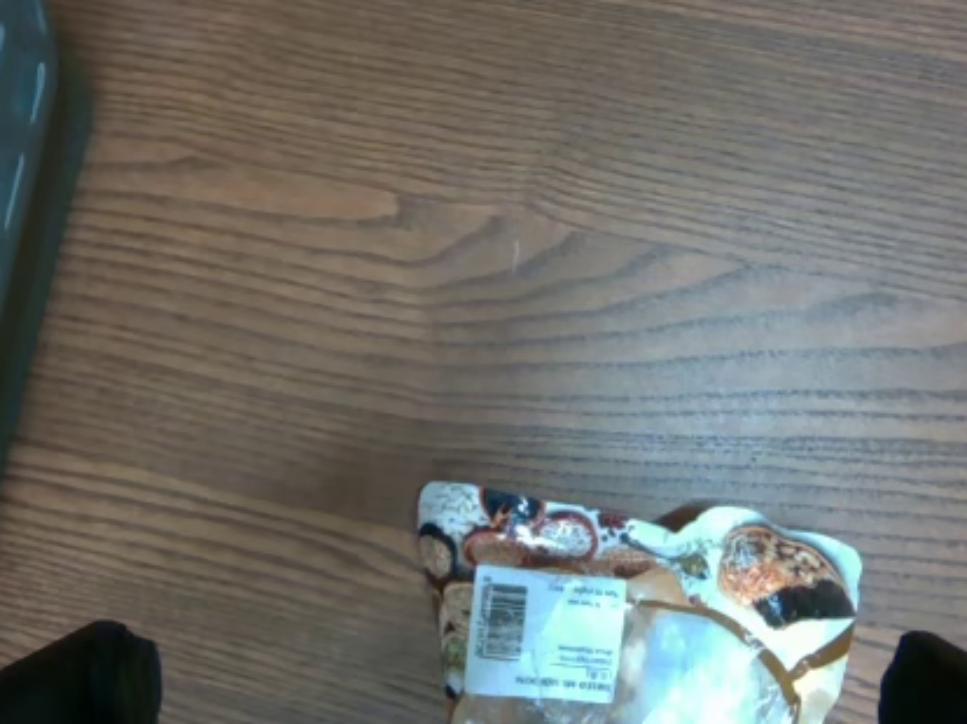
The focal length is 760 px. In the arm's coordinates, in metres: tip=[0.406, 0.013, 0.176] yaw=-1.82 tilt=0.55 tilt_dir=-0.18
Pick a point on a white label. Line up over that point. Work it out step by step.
White label: pixel (545, 617)
Going straight down, the gripper lands at: (526, 544)
Error right in the image ~ 0.007 m
Error up in the image ~ -0.022 m
Image right, in the arm's axes = (cos(yaw), sin(yaw)) = (cos(-1.82), sin(-1.82)) = (-0.247, -0.969)
Image up, in the arm's axes = (-sin(yaw), cos(yaw)) = (0.969, -0.247)
Move = error right * image right + error up * image up = 0.007 * (-0.247, -0.969) + (-0.022) * (0.969, -0.247) = (-0.023, -0.001) m
Goal = tip + move = (0.406, 0.013) + (-0.023, -0.001) = (0.383, 0.012) m
Length of the move = sqrt((-0.023)**2 + (-0.001)**2) = 0.023 m
Lined up before the move (within 0.02 m)? 0.023 >= 0.02, so no
